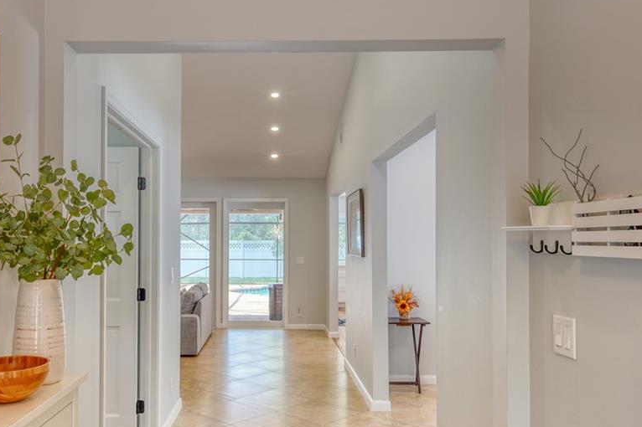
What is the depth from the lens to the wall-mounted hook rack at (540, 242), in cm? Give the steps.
Edges: (502, 229), (570, 230)
True size across the line of sight ~ 20.1 cm
Apparent size = sqrt((570 - 502)**2 + (230 - 229)**2) = 68 px
Focal length ~ 520 px
Distance from the camera = focal length * true size / apparent size = 520 * 20.1 / 68 = 153.7 cm
